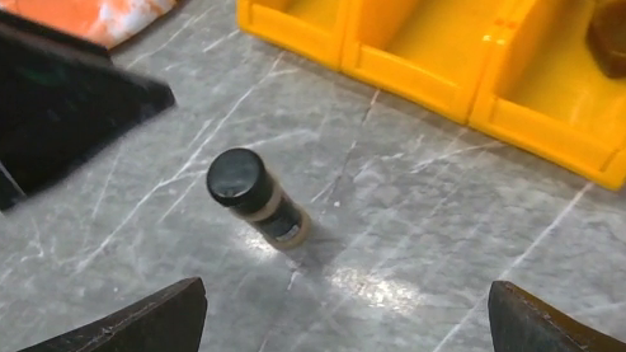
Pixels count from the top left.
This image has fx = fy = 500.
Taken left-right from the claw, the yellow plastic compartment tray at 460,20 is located 9.2 cm right.
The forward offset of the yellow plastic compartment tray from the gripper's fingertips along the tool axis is 35.6 cm.
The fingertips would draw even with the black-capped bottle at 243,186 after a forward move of 14.2 cm.
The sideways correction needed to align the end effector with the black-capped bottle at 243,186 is 7.1 cm left.
